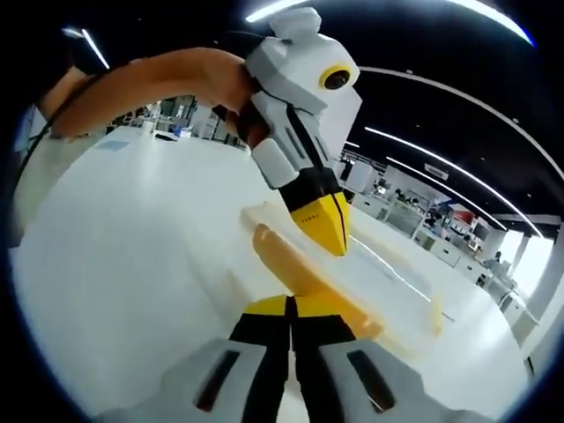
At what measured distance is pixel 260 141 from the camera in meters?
0.12

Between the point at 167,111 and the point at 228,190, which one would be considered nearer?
the point at 228,190

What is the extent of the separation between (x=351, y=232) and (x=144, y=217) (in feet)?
1.66

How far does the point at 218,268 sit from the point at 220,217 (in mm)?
134

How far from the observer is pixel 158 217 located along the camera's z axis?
0.22 metres

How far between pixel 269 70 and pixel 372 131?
582.9 cm

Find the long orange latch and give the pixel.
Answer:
[300,273]

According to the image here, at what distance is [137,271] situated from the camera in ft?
0.42

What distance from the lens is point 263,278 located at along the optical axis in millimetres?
210

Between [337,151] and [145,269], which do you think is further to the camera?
[337,151]

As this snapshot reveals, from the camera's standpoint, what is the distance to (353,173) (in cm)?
247.1

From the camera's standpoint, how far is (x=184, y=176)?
1.383ft

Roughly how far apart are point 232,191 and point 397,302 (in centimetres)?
44.3

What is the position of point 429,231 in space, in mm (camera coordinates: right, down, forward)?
(1981, 239, 2150)

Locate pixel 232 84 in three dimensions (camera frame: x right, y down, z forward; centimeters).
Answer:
(-4.5, -9.8, 10.8)

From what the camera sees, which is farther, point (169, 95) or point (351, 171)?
point (351, 171)

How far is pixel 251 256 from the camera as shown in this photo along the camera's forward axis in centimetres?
24.5

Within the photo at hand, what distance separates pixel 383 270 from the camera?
0.36 m
